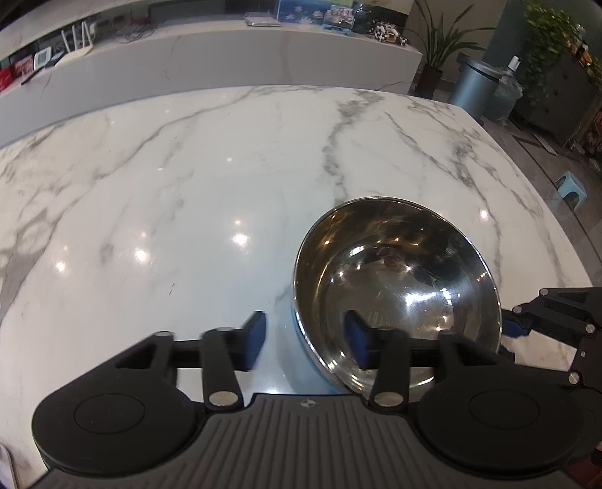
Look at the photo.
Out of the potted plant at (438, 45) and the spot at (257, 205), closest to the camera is the spot at (257, 205).
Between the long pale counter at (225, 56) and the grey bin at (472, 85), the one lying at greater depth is the grey bin.
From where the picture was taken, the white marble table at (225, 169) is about 26cm away.
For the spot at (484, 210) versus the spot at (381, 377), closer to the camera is the spot at (381, 377).
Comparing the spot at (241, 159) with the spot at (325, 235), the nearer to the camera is the spot at (325, 235).
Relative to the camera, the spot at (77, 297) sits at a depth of 17cm.
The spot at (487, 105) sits 135cm from the camera.
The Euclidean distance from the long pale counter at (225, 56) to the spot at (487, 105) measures 157cm.
